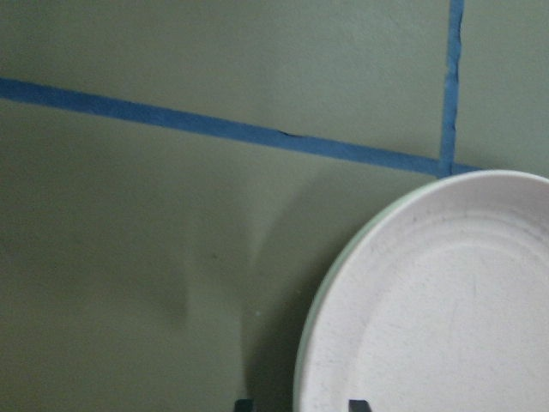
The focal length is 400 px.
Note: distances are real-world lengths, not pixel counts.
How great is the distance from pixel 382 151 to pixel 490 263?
0.288ft

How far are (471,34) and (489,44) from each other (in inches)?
0.53

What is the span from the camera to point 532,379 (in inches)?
8.96

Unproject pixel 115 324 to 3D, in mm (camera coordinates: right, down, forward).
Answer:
(-76, 55, 191)

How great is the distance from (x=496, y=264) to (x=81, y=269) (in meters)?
0.220

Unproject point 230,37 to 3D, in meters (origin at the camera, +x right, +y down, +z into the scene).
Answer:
(-0.023, -0.090, 0.209)

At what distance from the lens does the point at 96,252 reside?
19.1 centimetres

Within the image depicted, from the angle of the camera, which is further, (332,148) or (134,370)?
(332,148)

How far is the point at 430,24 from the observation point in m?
0.238

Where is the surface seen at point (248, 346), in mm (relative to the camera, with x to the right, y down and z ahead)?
(-14, 70, 204)

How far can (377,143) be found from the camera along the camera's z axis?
8.86 inches

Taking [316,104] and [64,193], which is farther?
[316,104]

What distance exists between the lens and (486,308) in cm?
22.3

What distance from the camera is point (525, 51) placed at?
252mm

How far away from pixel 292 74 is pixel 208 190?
0.256 ft

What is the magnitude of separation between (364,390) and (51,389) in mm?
150

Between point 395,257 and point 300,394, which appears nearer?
point 300,394

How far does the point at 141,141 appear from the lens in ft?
0.646

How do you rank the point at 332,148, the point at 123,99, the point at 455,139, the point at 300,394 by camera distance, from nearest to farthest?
1. the point at 300,394
2. the point at 123,99
3. the point at 332,148
4. the point at 455,139

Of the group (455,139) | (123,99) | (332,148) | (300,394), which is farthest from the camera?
(455,139)

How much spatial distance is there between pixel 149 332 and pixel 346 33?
192 mm

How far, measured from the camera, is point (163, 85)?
201mm

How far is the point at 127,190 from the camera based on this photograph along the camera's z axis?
19.5 cm
